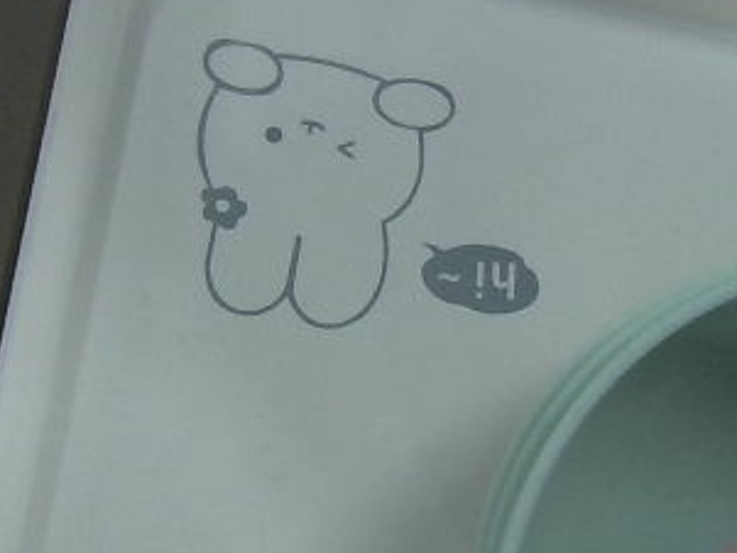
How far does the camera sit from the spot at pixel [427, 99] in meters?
around 0.275 m
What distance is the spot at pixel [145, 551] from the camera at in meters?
around 0.267 m
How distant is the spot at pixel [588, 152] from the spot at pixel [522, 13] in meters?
around 0.037 m
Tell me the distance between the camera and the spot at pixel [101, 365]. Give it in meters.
around 0.269 m
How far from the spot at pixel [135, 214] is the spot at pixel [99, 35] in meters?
around 0.041 m
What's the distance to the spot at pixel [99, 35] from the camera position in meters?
around 0.267 m
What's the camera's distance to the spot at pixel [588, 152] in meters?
around 0.275 m
